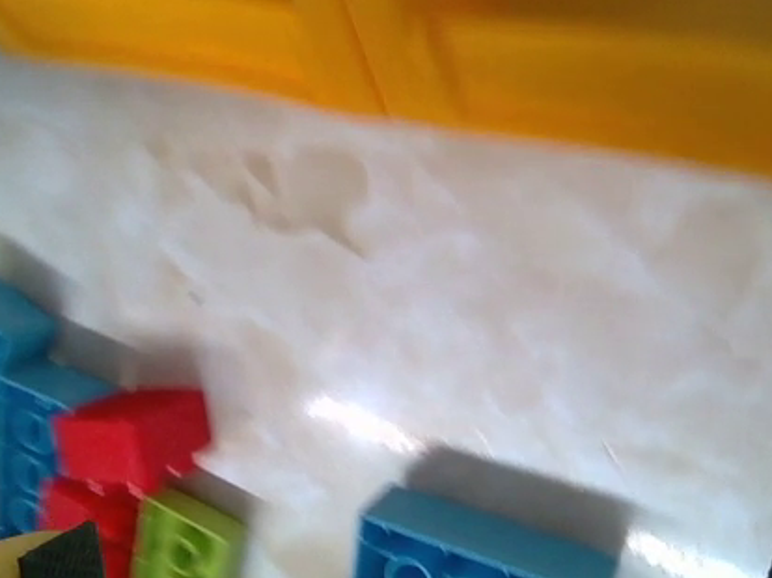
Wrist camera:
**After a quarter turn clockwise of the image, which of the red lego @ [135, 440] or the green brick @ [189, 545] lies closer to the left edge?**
the green brick

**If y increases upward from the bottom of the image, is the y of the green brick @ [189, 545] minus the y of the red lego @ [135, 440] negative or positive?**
negative

